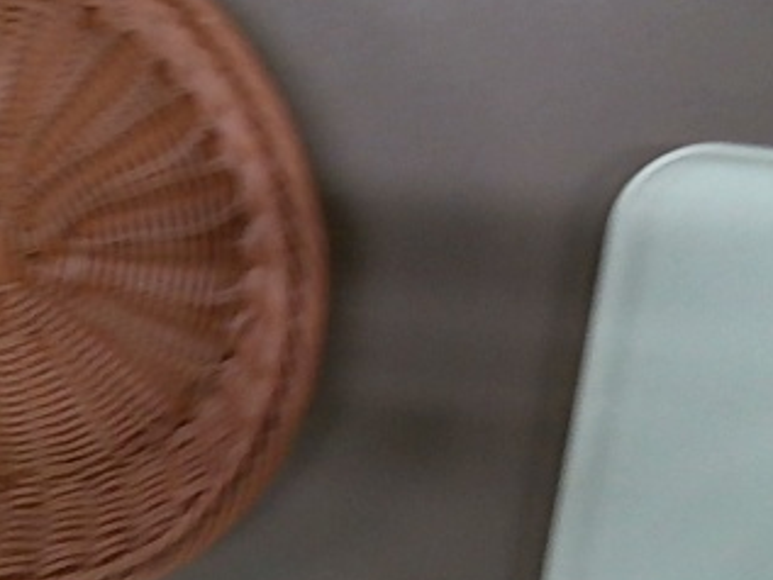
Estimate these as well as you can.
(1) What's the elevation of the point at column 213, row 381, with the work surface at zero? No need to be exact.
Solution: 2 cm.
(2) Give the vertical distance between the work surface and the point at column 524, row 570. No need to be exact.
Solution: 0 cm.
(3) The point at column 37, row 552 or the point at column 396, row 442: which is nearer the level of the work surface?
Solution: The point at column 396, row 442.
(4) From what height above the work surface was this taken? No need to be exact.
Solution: 38 cm.
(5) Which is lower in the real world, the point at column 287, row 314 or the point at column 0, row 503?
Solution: The point at column 0, row 503.
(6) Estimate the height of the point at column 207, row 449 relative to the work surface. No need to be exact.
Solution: 3 cm.
